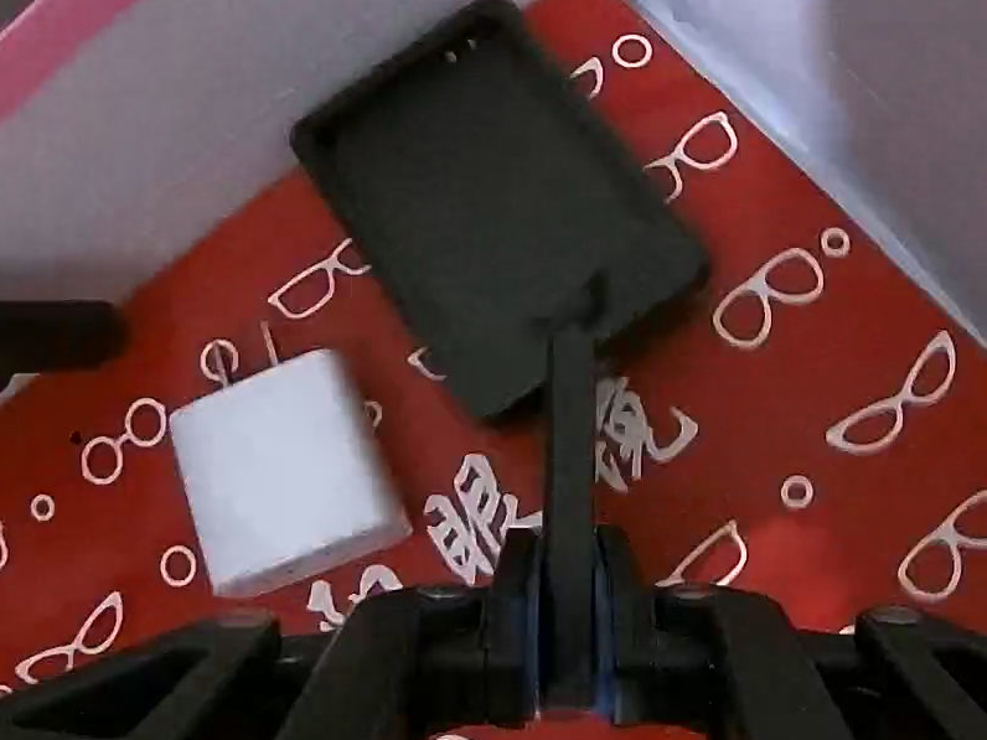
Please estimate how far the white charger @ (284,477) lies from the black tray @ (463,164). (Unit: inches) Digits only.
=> 3.2
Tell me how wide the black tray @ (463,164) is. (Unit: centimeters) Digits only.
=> 6.1
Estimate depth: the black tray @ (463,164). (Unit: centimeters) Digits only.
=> 20.9
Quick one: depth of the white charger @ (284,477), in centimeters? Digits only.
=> 19.0
